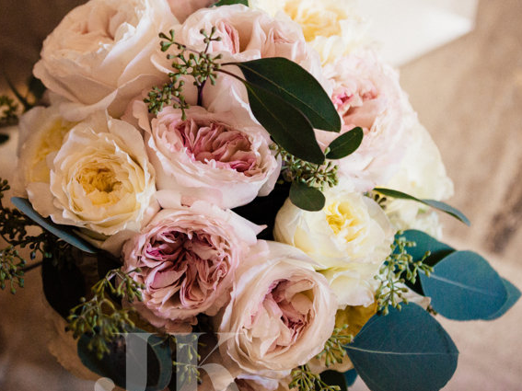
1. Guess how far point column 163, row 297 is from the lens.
About 12.0 in.
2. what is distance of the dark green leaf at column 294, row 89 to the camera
About 11.3 in.
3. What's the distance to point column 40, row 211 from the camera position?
About 12.4 in.
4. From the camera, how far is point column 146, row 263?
About 11.9 in.
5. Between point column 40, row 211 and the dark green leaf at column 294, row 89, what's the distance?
About 5.7 in.
